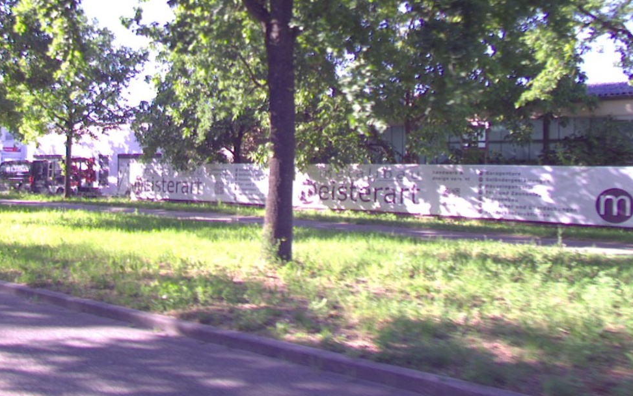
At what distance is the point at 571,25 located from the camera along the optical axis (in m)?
8.72

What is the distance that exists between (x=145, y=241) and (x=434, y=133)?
47.4ft

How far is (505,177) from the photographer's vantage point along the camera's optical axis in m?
20.5

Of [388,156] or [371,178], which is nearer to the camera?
[371,178]

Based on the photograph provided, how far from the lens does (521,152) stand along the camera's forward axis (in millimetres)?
25469

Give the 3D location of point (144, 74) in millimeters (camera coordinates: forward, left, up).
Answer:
(30975, 8465, 5900)

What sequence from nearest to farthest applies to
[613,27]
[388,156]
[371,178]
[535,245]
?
[535,245] < [613,27] < [371,178] < [388,156]

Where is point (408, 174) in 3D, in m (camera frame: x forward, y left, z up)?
(22.14, -2.91, 0.77)

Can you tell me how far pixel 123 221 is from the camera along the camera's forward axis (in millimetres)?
15779

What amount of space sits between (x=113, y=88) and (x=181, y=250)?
21216 mm

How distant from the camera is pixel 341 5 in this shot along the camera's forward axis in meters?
8.72

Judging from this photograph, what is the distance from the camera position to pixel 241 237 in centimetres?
1293

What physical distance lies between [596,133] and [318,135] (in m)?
9.22

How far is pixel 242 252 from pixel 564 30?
5.28 meters

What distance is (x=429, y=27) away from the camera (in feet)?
26.0

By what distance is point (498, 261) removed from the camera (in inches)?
382

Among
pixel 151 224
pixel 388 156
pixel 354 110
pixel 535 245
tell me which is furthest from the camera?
pixel 388 156

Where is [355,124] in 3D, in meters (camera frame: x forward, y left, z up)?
(8.61, -0.48, 0.93)

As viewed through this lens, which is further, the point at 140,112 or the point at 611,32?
the point at 140,112

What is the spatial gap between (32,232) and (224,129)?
1295cm

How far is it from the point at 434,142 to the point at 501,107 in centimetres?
366

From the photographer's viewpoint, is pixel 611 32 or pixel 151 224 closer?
pixel 151 224

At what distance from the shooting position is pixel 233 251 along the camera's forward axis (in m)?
9.92
